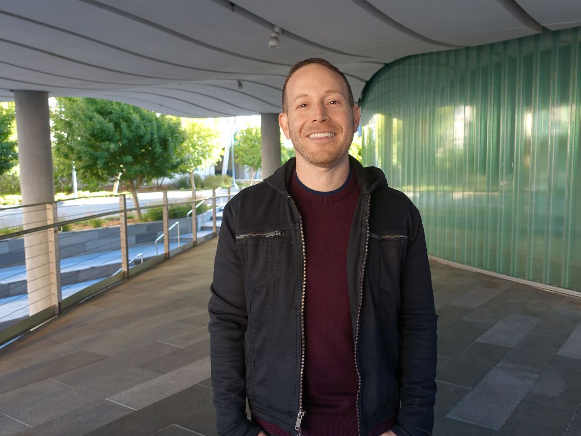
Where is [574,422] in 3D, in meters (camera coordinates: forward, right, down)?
(3.34, 1.83, 1.32)

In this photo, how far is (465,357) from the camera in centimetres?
456

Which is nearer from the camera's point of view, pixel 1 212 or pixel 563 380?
pixel 563 380

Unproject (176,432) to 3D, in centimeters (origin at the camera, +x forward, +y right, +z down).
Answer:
(344, -71, 135)

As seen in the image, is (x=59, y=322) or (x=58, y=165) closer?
(x=59, y=322)

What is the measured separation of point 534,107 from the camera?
693 centimetres

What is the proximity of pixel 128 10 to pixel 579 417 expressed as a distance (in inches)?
235

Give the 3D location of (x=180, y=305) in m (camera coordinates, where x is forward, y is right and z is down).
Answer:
(6.79, -1.36, 1.09)

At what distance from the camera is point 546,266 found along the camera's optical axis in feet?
22.7

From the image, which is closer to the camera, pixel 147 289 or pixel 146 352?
pixel 146 352

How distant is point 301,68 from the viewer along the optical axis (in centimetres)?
160

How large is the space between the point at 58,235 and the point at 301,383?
5607 mm

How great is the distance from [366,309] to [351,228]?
0.80 ft

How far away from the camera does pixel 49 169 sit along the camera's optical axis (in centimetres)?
1094

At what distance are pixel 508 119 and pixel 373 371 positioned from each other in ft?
22.0

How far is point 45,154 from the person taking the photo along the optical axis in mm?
10817

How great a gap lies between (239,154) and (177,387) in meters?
42.4

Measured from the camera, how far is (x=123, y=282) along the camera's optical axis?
327 inches

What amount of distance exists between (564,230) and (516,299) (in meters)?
1.10

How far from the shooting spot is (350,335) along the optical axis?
1.60 metres

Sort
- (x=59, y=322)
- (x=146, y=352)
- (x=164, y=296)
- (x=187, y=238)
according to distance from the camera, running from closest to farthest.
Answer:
(x=146, y=352) → (x=59, y=322) → (x=164, y=296) → (x=187, y=238)

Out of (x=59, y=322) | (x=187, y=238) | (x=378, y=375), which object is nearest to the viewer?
(x=378, y=375)

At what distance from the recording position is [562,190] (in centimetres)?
662
